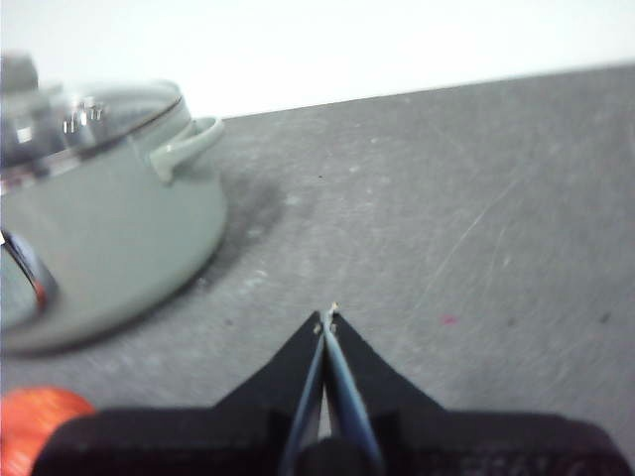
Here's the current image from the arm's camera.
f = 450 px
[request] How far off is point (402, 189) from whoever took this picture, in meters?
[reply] 0.451 m
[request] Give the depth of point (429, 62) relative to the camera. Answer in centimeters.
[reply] 68.2 cm
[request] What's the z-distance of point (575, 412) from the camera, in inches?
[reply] 8.8 in
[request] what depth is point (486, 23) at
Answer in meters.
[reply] 0.637 m
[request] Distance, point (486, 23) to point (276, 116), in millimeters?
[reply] 346 mm
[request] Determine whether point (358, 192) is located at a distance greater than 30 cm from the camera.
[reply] yes
